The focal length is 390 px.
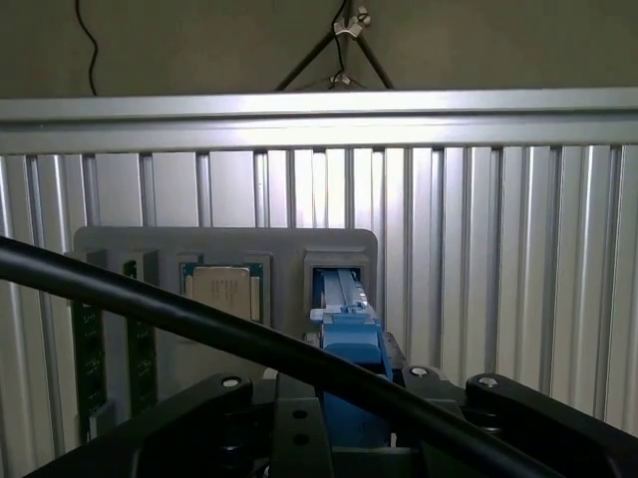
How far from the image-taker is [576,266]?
27.2cm

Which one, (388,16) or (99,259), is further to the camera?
(388,16)

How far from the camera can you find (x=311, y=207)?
0.882 feet

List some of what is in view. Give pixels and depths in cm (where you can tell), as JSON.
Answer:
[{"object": "holder", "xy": [228, 242], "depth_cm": 26.5}, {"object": "disk", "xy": [350, 344], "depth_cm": 11.1}, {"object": "black cable", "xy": [198, 321]}]

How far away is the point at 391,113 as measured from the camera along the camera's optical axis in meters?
0.265

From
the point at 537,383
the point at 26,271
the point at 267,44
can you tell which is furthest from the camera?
the point at 267,44

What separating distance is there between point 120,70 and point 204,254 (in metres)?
1.073

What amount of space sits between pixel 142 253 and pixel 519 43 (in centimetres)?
123.4

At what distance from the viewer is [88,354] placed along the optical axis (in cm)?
26.0

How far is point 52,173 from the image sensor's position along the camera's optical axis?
26.8 centimetres

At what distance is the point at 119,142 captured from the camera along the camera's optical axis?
266mm

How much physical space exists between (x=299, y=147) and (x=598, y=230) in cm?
21.6

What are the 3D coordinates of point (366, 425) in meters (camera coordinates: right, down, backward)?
(0.013, 0.051, -0.109)

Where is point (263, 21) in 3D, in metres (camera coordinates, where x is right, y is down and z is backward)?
(-0.153, -0.618, -1.081)

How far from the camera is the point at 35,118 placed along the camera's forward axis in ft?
0.860

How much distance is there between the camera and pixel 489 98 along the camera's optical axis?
26.2 cm

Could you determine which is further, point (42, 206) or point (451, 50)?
point (451, 50)

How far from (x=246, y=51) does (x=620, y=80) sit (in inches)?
41.85
